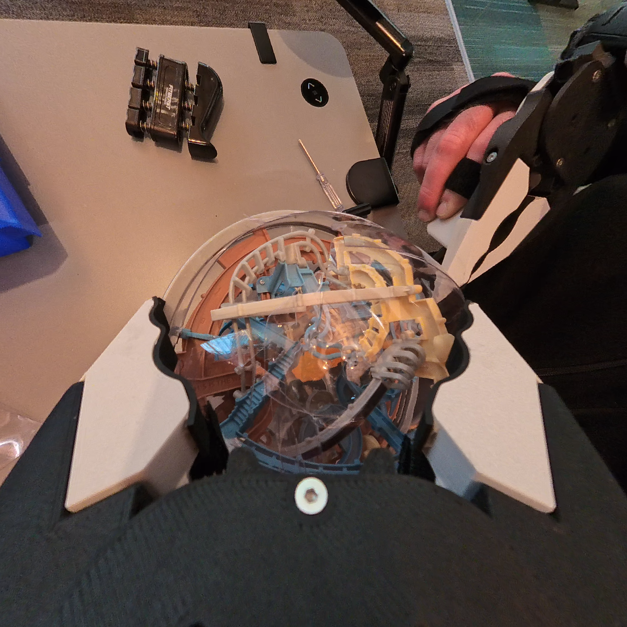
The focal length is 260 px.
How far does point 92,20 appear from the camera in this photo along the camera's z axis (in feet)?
2.976

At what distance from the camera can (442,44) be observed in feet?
4.819

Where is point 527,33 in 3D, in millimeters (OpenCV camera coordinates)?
(1407, -1843, 1731)

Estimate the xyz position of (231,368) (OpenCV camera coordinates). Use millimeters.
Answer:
(-38, 26, 123)

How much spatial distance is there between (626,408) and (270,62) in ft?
1.572

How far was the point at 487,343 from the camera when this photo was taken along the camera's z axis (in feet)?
0.301

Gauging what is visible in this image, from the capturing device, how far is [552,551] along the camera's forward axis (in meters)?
0.046

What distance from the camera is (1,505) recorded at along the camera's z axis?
0.051 m

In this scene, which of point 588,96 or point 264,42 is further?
point 264,42

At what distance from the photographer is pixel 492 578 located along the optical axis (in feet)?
0.131

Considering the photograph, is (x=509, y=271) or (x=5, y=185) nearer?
(x=5, y=185)

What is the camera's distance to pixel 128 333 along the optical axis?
9.7 centimetres

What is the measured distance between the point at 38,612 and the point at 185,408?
0.121 feet

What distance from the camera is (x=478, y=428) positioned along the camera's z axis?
0.212ft

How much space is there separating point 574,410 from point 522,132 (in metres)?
0.240

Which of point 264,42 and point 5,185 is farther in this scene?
point 264,42

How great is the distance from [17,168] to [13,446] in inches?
8.83
